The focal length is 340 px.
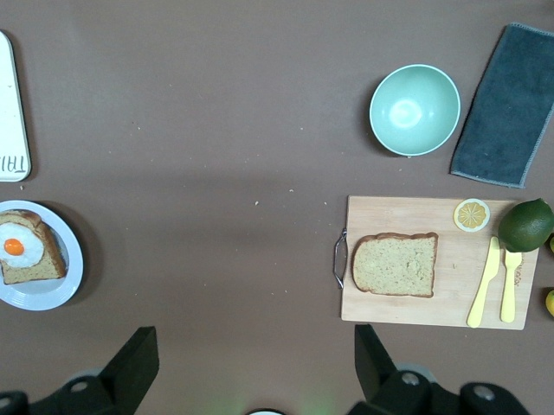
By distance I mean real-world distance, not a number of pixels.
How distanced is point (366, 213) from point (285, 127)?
0.204 m

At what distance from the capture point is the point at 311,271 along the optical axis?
2.049 feet

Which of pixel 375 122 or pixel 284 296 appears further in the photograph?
pixel 284 296

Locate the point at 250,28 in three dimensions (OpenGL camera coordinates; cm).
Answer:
(-4.6, 29.5, -54.3)

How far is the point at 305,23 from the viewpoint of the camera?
0.535m

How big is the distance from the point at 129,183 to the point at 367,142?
1.428ft

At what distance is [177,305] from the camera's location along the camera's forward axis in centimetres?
66.3

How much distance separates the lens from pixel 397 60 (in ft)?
1.756

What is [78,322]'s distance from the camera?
69.4 cm

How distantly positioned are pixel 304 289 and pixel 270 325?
103mm

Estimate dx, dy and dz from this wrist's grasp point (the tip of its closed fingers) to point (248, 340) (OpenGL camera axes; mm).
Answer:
(-49, -203, -503)

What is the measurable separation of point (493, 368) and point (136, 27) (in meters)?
0.896

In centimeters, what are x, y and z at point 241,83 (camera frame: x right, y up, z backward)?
(-6.2, 21.2, -56.3)

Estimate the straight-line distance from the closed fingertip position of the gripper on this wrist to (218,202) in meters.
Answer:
0.464

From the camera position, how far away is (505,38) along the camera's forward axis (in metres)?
0.511

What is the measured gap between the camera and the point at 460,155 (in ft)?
1.821

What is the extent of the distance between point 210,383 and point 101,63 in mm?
652

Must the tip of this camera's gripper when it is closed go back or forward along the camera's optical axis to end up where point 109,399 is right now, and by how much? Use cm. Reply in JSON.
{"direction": "back", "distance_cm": 6.6}

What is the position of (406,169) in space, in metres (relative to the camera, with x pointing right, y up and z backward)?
(0.218, 0.067, -0.572)

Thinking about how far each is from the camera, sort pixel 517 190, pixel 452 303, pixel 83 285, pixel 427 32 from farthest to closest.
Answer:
pixel 83 285
pixel 452 303
pixel 517 190
pixel 427 32

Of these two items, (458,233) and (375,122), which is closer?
(375,122)

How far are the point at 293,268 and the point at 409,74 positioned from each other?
1.245ft

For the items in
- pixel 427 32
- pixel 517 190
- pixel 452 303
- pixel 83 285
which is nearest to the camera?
pixel 427 32

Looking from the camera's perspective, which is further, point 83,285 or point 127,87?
point 83,285

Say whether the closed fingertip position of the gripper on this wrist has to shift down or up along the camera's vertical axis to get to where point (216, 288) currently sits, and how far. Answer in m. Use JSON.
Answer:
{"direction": "down", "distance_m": 0.094}

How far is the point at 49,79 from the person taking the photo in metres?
0.589

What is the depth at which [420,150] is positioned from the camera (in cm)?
52.0
